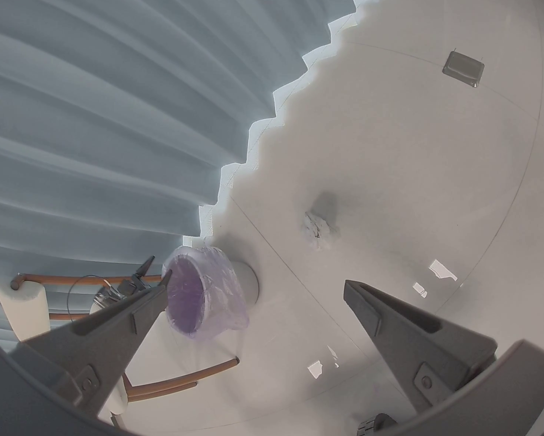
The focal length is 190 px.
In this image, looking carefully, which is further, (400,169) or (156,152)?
(156,152)

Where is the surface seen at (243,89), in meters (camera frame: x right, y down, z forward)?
(-0.083, -0.392, 0.504)

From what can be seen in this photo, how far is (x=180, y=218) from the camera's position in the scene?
727mm

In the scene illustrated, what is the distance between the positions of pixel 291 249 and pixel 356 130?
39.8 cm

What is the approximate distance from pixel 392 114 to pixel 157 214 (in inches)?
32.96

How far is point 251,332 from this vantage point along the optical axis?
62.6 cm

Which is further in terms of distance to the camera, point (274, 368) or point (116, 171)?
point (274, 368)

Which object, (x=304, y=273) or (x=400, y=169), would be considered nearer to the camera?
(x=400, y=169)

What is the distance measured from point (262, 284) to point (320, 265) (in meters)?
0.211

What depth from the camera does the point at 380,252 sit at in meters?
0.441

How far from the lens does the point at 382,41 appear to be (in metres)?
0.437

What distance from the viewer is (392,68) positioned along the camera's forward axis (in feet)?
1.408

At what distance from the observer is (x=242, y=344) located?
2.102 feet

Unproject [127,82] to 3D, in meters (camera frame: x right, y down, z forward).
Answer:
(-0.339, -0.310, 0.307)

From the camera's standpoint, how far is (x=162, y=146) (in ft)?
1.752

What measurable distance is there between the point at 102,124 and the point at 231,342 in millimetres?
850

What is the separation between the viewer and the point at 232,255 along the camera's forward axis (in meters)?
0.716

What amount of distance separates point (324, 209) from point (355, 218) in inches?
3.56

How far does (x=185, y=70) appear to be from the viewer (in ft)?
1.361

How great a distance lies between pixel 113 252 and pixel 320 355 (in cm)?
79.0

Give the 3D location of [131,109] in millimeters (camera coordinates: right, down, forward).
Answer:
(-359, -268, 364)
